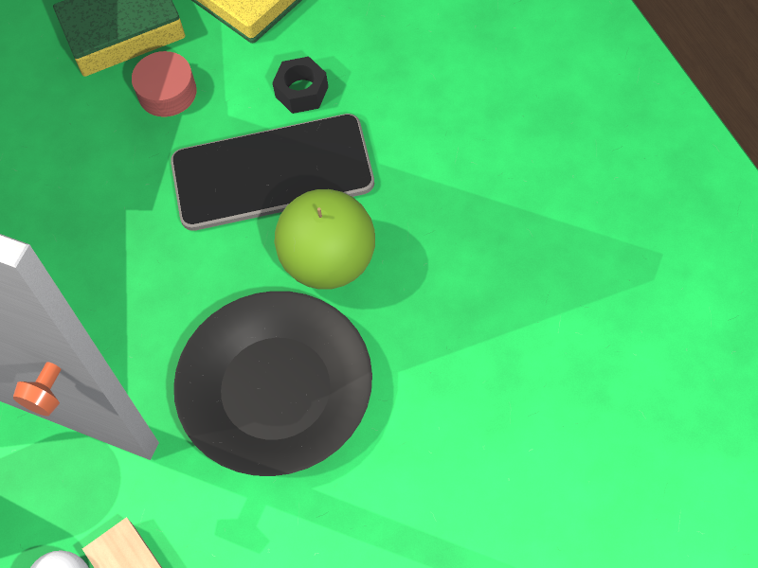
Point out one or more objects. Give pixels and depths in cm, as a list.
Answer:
- nut (296, 74): 100.9 cm
- sponge (116, 29): 101.3 cm

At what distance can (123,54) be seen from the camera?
1.027 m

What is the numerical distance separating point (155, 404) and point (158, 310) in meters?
0.077

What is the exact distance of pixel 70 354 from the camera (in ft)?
2.326

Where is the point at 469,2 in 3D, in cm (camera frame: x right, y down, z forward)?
(7.7, -23.9, 104.4)

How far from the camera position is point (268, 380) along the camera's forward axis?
894mm

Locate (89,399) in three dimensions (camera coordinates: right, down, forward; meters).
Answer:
(-0.185, 0.074, 0.787)

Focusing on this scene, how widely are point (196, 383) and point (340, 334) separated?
0.110m

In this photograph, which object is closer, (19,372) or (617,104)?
(19,372)

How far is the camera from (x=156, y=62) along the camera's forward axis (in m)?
1.006

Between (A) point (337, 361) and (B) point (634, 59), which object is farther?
(B) point (634, 59)

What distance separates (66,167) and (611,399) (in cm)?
46.8

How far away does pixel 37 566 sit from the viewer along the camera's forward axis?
2.647 ft

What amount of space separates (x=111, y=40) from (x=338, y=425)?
383 millimetres

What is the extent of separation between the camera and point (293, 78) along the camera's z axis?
101.2 cm

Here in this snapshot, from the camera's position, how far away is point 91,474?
0.874 metres

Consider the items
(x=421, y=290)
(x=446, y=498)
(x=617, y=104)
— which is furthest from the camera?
(x=617, y=104)

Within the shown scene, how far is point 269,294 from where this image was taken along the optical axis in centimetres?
90.9
